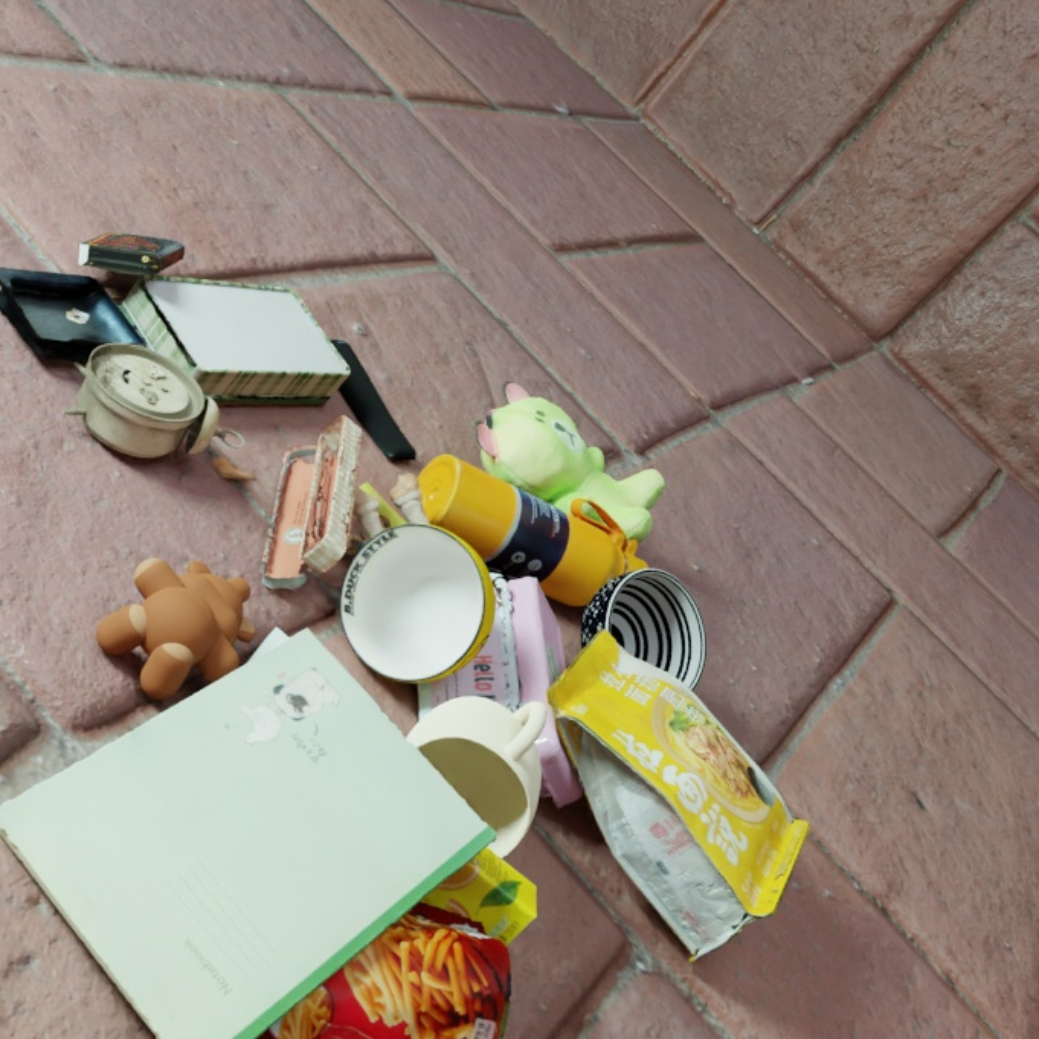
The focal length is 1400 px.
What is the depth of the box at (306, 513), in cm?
110.1
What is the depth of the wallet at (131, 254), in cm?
119.8
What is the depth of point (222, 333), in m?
1.20
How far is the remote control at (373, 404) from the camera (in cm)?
132.7
